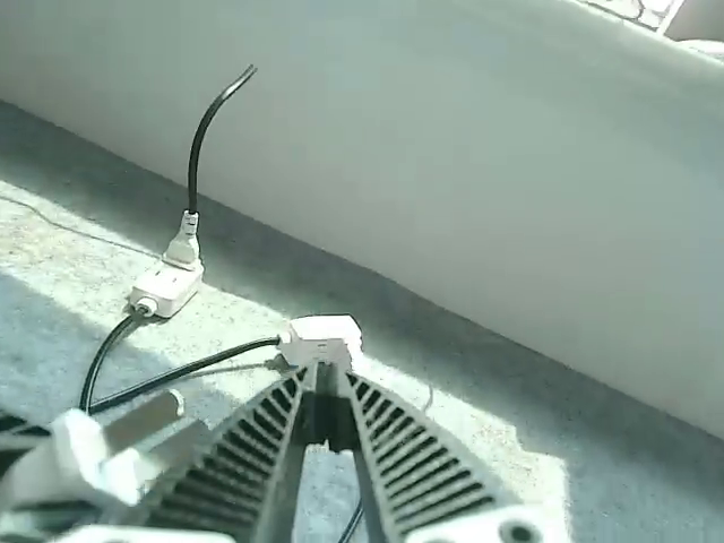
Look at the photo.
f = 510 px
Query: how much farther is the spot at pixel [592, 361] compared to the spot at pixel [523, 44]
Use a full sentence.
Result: Measured from the camera, the spot at pixel [592, 361] sits behind the spot at pixel [523, 44] by 8.3 cm.
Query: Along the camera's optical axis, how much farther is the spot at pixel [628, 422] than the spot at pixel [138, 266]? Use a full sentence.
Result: The front-to-back separation from the spot at pixel [138, 266] back to the spot at pixel [628, 422] is 5.6 cm.
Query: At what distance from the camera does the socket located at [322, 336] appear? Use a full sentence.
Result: The estimated depth of the socket located at [322, 336] from the camera is 32.6 cm.
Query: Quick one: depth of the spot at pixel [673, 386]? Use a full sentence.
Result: The camera sees the spot at pixel [673, 386] at a depth of 43.7 cm.
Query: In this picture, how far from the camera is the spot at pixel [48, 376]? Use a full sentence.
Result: The image puts the spot at pixel [48, 376] at a depth of 26.1 cm.
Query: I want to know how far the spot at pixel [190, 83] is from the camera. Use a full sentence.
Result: As far as I can tell, the spot at pixel [190, 83] is 45.7 cm from the camera.
